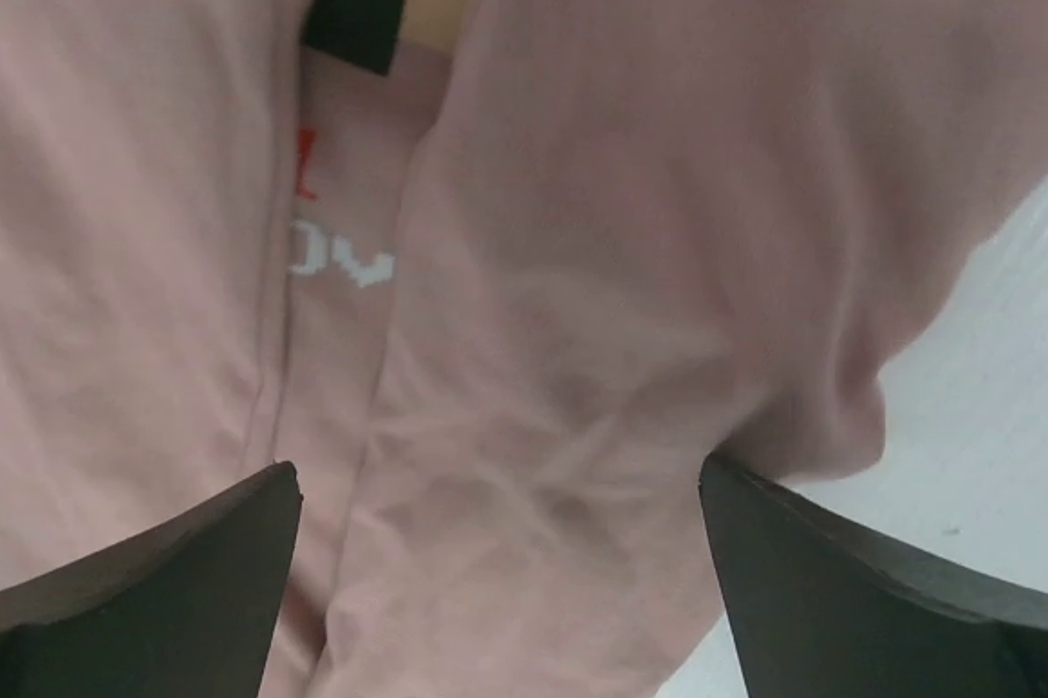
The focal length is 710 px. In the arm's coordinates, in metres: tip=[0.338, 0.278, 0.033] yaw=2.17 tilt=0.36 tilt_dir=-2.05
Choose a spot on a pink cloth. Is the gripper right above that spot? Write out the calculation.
Pink cloth: pixel (689, 185)
Going straight down, the gripper lands at: (504, 454)
Gap right in the picture ≈ 0.032 m
Gap up in the picture ≈ 0.059 m
Picture right, in the arm's axes = (cos(yaw), sin(yaw)) = (cos(2.17), sin(2.17)) = (-0.564, 0.826)
Picture up, in the arm's axes = (-sin(yaw), cos(yaw)) = (-0.826, -0.564)
Move = gap right × picture right + gap up × picture up = 0.032 × (-0.564, 0.826) + 0.059 × (-0.826, -0.564) = (-0.067, -0.007) m
New position = tip + move = (0.338, 0.278) + (-0.067, -0.007) = (0.271, 0.271) m
Length of the move = √((-0.067)² + (-0.007)²) = 0.067 m
Lined up (within 0.02 m)? 0.067 ≥ 0.02, so no
